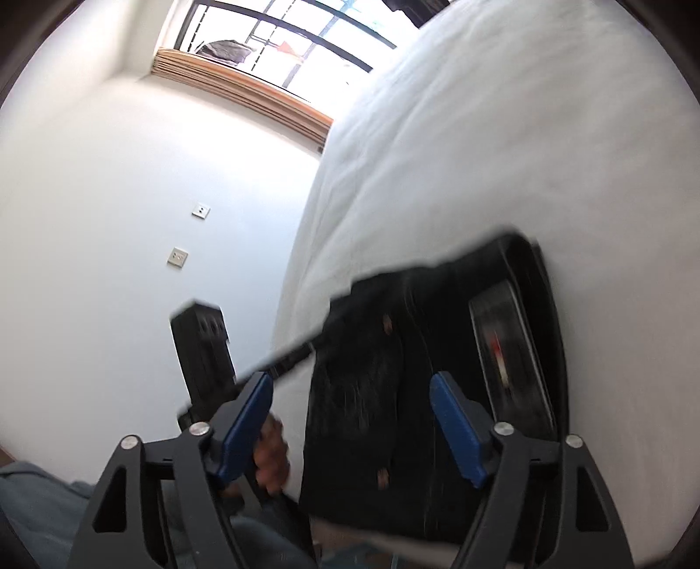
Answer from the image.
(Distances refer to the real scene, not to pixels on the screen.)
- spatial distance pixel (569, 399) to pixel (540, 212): 5.8 in
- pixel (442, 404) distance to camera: 3.7 in
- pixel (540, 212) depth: 6.8 in
